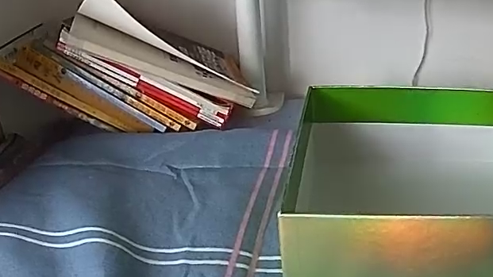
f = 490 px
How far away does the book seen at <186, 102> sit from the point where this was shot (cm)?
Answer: 50.9
